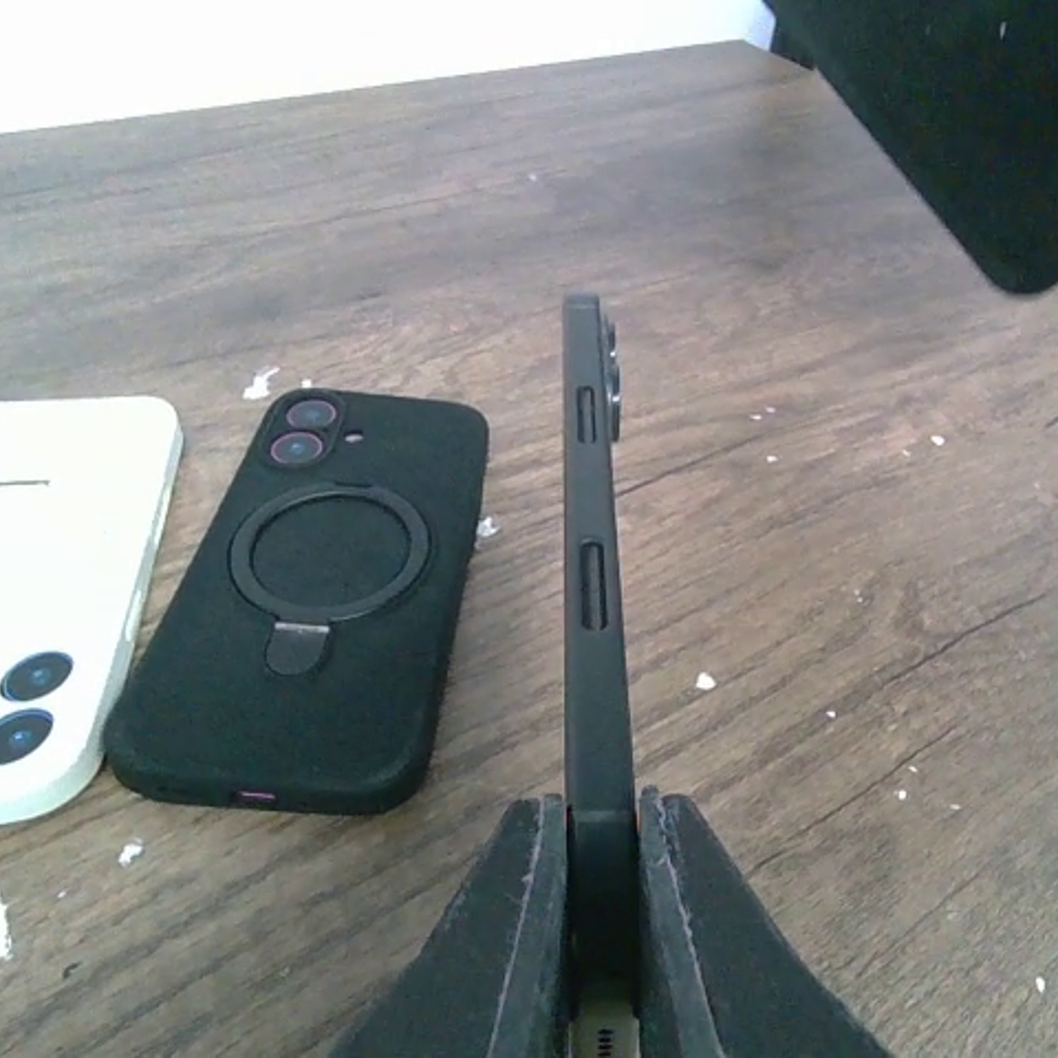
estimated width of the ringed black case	7.6 cm
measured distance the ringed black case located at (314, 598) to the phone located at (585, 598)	14.5 cm
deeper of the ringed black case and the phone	the ringed black case
